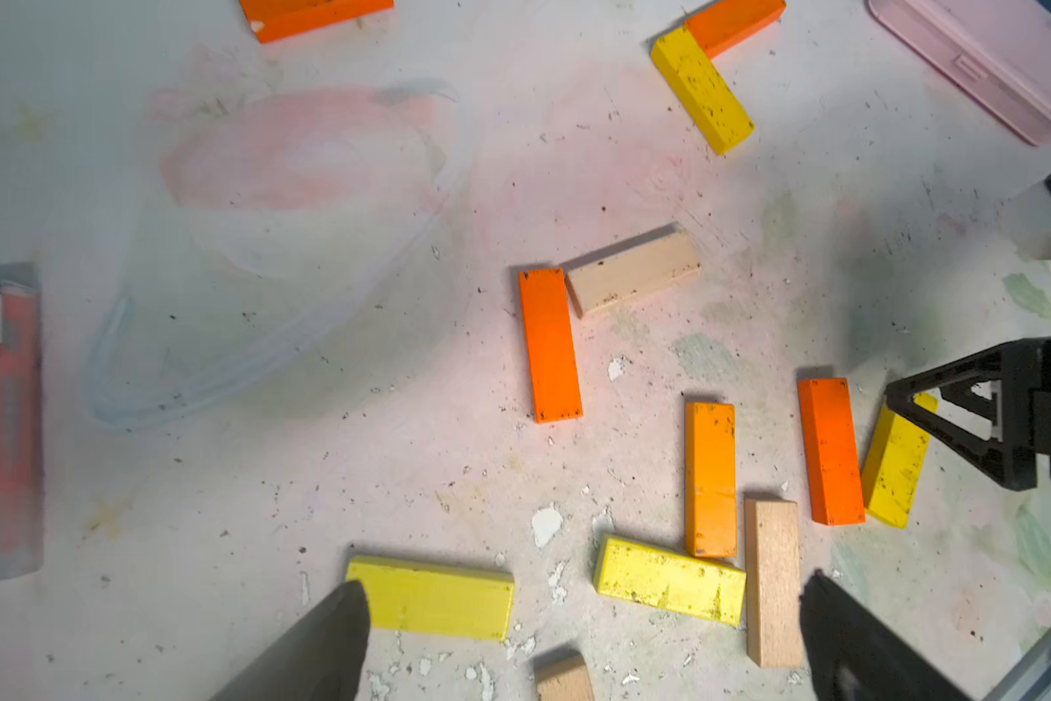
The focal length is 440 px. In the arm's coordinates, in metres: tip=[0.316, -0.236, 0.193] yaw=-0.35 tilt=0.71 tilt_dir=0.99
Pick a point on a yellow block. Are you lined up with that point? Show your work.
Yellow block: pixel (431, 599)
Where the gripper would land if it went straight down: (529, 487)
Gap right in the image ≈ -0.053 m
Gap up in the image ≈ -0.051 m
Image right, in the arm's axes = (cos(yaw), sin(yaw)) = (cos(-0.35), sin(-0.35)) = (0.939, -0.343)
Image up, in the arm's axes = (-sin(yaw), cos(yaw)) = (0.343, 0.939)
Move = gap right * image right + gap up * image up = -0.053 * (0.939, -0.343) + (-0.051) * (0.343, 0.939) = (-0.067, -0.030) m
New position = tip + move = (0.316, -0.236) + (-0.067, -0.030) = (0.249, -0.266) m
Distance to move = sqrt((-0.067)^2 + (-0.030)^2) = 0.073 m
Lined up (within 0.02 m)? 0.073 >= 0.02, so no
